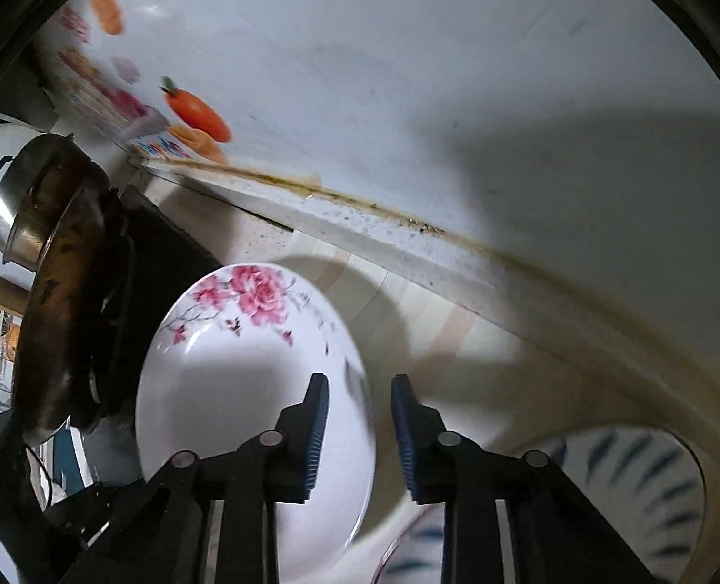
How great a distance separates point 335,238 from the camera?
16.7 centimetres

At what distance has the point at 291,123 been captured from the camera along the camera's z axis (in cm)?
9.7

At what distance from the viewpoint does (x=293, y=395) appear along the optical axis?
16.1 cm

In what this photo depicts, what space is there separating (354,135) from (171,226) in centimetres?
32.9

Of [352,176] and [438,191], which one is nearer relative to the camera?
[438,191]

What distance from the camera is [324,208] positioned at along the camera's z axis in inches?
5.76

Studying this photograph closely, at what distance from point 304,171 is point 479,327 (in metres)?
0.115

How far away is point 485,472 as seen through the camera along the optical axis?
2.33 inches

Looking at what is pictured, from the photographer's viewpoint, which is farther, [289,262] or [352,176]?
[289,262]

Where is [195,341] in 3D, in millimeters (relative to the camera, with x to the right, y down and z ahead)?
(-124, 36, 197)

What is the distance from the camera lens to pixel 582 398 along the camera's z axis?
0.103 metres

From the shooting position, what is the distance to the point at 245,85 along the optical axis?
82 millimetres

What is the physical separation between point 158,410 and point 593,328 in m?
0.268

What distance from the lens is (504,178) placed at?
2.50 inches

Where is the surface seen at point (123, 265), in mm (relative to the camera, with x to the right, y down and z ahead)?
(-240, -31, 230)

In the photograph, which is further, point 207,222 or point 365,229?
point 207,222

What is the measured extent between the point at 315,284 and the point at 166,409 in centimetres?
15.2

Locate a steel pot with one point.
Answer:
(13, 208)
